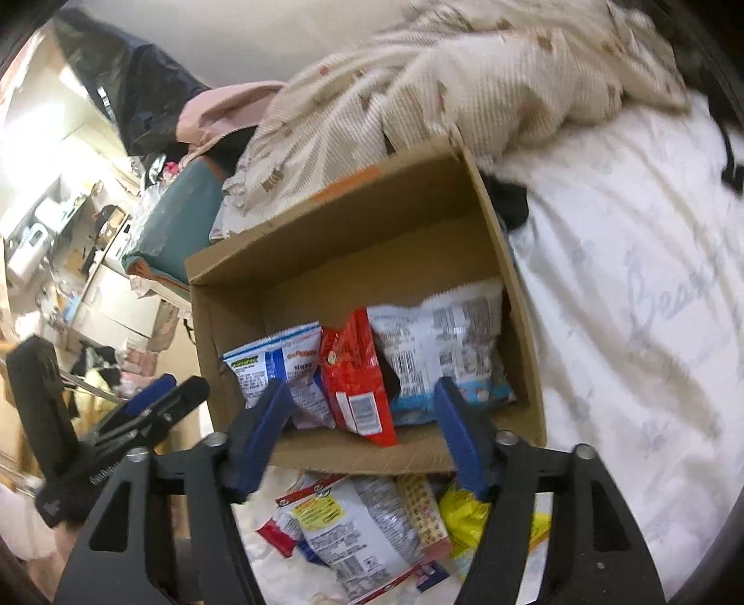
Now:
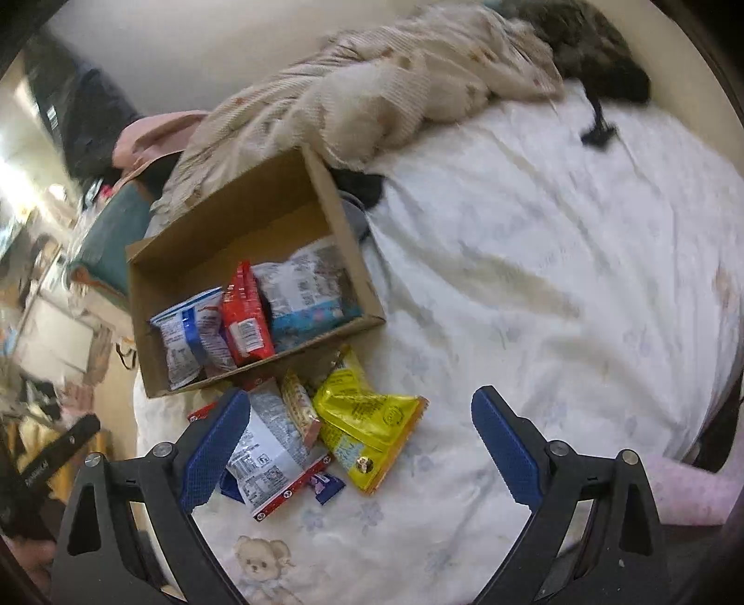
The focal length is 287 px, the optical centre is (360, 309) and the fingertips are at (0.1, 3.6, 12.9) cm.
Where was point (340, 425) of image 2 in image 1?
[469, 540]
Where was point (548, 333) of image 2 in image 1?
[688, 450]
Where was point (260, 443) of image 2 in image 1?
[368, 544]
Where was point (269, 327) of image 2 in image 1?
[391, 407]
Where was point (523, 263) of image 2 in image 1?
[688, 362]
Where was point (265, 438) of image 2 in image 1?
[375, 539]
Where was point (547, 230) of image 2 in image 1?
[707, 312]
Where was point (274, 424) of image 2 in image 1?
[388, 525]
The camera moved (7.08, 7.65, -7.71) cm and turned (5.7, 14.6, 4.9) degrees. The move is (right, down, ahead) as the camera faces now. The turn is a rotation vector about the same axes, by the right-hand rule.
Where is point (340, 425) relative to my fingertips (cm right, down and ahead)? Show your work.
Same point in image 1: (469, 540)
Lens distortion: too large to triangulate
Depth by eye ≈ 21.8 cm
Right of the camera ≈ -1.6 cm
Down from the camera ≈ 9.3 cm
Offset = (right, down, depth) - fingertips = (-1.6, 9.3, 21.8) - (0.1, 3.6, 12.9) = (-1.7, 5.7, 8.9) cm
Between the fingers? no
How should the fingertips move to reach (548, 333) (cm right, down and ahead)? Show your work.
Same point in image 1: (688, 450)
Lens distortion: too large to triangulate
Depth by eye ≈ 20.5 cm
Right of the camera ≈ 15.9 cm
Down from the camera ≈ 2.0 cm
Offset = (right, down, depth) - fingertips = (15.9, 2.0, 20.5) - (0.1, 3.6, 12.9) = (15.8, -1.6, 7.6) cm
Between the fingers? no
